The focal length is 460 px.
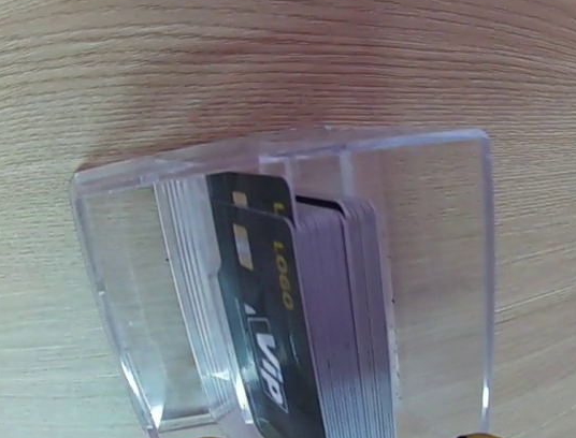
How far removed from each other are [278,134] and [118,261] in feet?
0.235

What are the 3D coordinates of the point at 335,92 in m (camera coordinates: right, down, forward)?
(0.016, -0.044, 0.153)

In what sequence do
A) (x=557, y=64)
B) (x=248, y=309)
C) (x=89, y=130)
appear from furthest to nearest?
(x=557, y=64), (x=89, y=130), (x=248, y=309)

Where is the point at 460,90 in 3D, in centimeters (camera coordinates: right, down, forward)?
(6.4, -5.0, 15.9)

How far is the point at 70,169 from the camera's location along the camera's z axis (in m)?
0.144

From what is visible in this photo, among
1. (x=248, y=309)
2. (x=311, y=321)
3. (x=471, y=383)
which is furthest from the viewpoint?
(x=471, y=383)

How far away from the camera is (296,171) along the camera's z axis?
0.510ft

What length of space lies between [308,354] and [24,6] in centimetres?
15.2

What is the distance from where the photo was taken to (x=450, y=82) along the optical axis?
0.518 feet

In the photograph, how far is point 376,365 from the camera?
98 mm

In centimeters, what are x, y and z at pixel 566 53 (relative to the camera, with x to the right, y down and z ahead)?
(12.1, -7.6, 16.2)

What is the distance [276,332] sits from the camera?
0.107 metres

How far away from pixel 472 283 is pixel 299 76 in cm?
10.8

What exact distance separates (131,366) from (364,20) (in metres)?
0.154

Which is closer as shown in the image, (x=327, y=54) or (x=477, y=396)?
(x=327, y=54)

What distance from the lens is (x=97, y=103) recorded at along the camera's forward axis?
0.462 ft

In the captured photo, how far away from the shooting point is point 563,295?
187 mm

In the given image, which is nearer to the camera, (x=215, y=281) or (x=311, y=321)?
(x=311, y=321)

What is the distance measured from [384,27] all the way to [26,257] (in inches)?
6.11

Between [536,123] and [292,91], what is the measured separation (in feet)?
0.339

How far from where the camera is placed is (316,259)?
0.090 meters

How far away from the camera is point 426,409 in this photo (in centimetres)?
18.6
